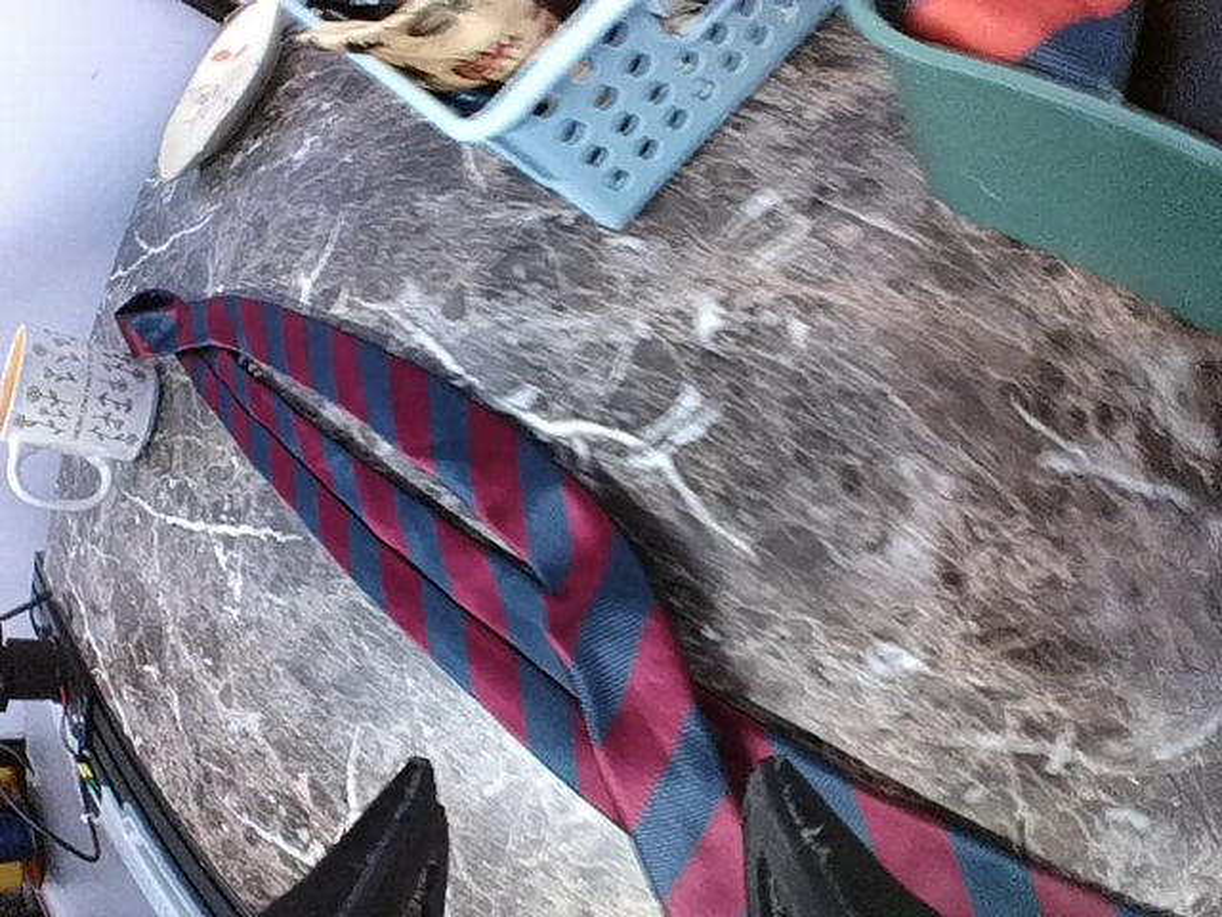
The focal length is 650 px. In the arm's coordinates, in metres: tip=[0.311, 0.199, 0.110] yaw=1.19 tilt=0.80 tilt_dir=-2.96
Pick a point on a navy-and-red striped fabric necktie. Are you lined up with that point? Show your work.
Navy-and-red striped fabric necktie: at (554, 631)
Going straight down, the gripper lands at: (764, 696)
Error right in the picture ≈ -0.066 m
Error up in the picture ≈ 0.020 m
Picture right, in the arm's axes = (cos(yaw), sin(yaw)) = (cos(1.19), sin(1.19)) = (0.372, 0.928)
Picture up, in the arm's axes = (-sin(yaw), cos(yaw)) = (-0.928, 0.372)
Move = error right * picture right + error up * picture up = -0.066 * (0.372, 0.928) + 0.020 * (-0.928, 0.372) = (-0.043, -0.054) m
Target = tip + move = (0.311, 0.199) + (-0.043, -0.054) = (0.268, 0.145) m
Distance to move = sqrt((-0.043)^2 + (-0.054)^2) = 0.069 m
Lined up (within 0.02 m)? 0.069 >= 0.02, so no
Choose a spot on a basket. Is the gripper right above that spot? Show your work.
Basket: at (604, 128)
Going straight down, the gripper lands at: (764, 696)
Error right in the picture ≈ -0.024 m
Error up in the picture ≈ 0.170 m
Picture right, in the arm's axes = (cos(yaw), sin(yaw)) = (cos(1.19), sin(1.19)) = (0.372, 0.928)
Picture up, in the arm's axes = (-sin(yaw), cos(yaw)) = (-0.928, 0.372)
Move = error right * picture right + error up * picture up = -0.024 * (0.372, 0.928) + 0.170 * (-0.928, 0.372) = (-0.167, 0.041) m
Target = tip + move = (0.311, 0.199) + (-0.167, 0.041) = (0.144, 0.240) m
Distance to move = sqrt((-0.167)^2 + 0.041^2) = 0.172 m
Lined up (within 0.02 m)? 0.172 >= 0.02, so no
